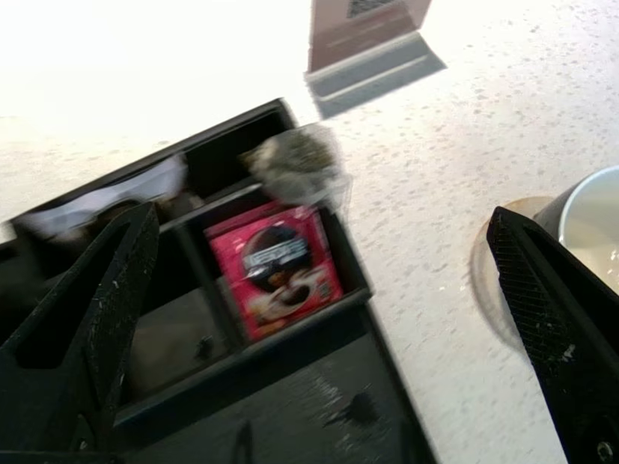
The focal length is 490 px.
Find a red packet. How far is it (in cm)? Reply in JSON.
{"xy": [272, 253], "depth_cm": 28.9}
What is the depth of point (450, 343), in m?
0.329
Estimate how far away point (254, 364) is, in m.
0.318
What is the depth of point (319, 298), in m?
0.306
